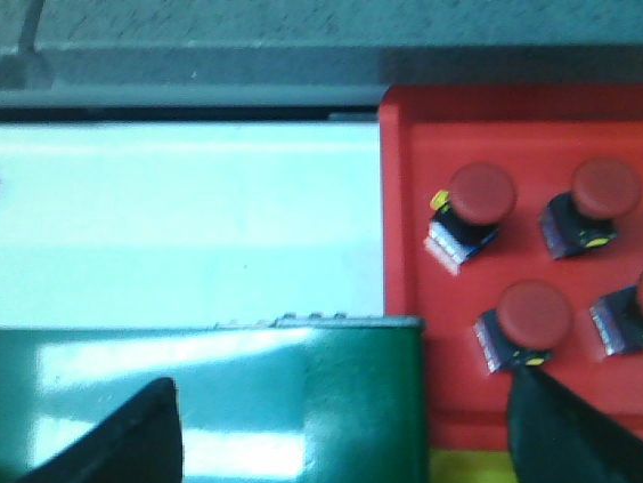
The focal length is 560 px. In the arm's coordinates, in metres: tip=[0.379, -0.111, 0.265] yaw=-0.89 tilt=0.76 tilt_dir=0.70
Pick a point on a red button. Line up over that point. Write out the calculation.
Red button: at (534, 313)
Where the gripper would land: (361, 466)
Offset right in the image ≈ 0.091 m
Offset up in the image ≈ 0.071 m
Image right, in the arm's axes = (cos(yaw), sin(yaw)) = (cos(-0.89), sin(-0.89)) = (0.629, -0.777)
Image up, in the arm's axes = (-sin(yaw), cos(yaw)) = (0.777, 0.629)
Move = offset right × image right + offset up × image up = 0.091 × (0.629, -0.777) + 0.071 × (0.777, 0.629) = (0.112, -0.026) m
New position = tip + move = (0.379, -0.111) + (0.112, -0.026) = (0.491, -0.137) m
Distance to move = √(0.112² + (-0.026)²) = 0.115 m
Lined up to begin with (within 0.02 m)? 0.115 ≥ 0.02, so no
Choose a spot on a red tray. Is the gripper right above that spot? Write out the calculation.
Red tray: at (534, 130)
Where the gripper would land: (361, 466)
Offset right in the image ≈ 0.133 m
Offset up in the image ≈ 0.229 m
Image right, in the arm's axes = (cos(yaw), sin(yaw)) = (cos(-0.89), sin(-0.89)) = (0.629, -0.777)
Image up, in the arm's axes = (-sin(yaw), cos(yaw)) = (0.777, 0.629)
Move = offset right × image right + offset up × image up = 0.133 × (0.629, -0.777) + 0.229 × (0.777, 0.629) = (0.262, 0.041) m
New position = tip + move = (0.379, -0.111) + (0.262, 0.041) = (0.641, -0.070) m
Distance to move = √(0.262² + 0.041²) = 0.265 m
Lined up (within 0.02 m)? 0.265 ≥ 0.02, so no
